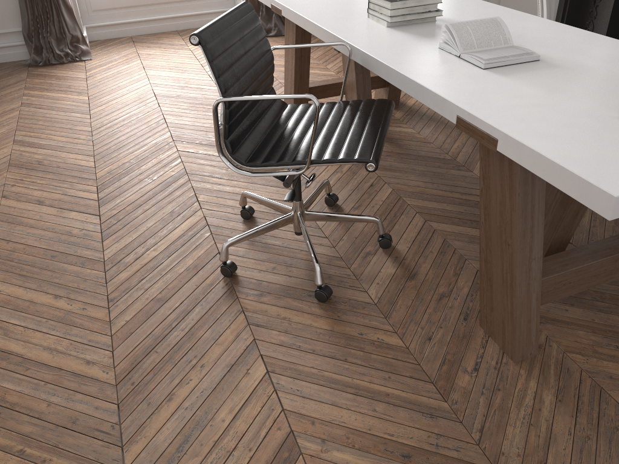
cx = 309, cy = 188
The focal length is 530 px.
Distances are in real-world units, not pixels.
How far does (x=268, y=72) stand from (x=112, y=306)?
40.7 inches

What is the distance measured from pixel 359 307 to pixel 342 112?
725 mm

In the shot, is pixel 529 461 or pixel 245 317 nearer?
pixel 529 461

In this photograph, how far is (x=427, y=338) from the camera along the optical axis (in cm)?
175

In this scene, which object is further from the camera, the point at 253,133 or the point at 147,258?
the point at 147,258

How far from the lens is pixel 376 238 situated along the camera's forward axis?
223 centimetres

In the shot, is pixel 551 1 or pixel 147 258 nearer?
pixel 147 258

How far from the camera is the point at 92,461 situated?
1417mm

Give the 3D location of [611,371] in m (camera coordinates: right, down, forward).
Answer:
(0.91, 0.55, 1.61)

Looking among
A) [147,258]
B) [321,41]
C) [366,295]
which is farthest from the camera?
[321,41]

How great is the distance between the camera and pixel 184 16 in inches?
209

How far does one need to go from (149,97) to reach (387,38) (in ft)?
7.15

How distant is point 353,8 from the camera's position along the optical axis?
8.50ft

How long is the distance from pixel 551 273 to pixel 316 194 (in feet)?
3.20

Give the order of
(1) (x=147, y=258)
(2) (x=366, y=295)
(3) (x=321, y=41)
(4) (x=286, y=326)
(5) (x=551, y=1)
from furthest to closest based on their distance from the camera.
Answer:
(3) (x=321, y=41) > (5) (x=551, y=1) > (1) (x=147, y=258) > (2) (x=366, y=295) > (4) (x=286, y=326)

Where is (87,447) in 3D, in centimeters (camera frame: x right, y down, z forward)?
(-60, 70, 145)

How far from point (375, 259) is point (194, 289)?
0.71 m

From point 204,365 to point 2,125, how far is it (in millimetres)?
2555

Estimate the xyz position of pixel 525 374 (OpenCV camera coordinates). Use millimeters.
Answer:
(650, 560, 1612)

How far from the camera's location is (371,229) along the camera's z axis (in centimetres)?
228

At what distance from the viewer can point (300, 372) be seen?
1.65m

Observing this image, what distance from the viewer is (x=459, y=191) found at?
8.29 feet

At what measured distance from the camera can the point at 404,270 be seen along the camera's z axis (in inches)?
80.6
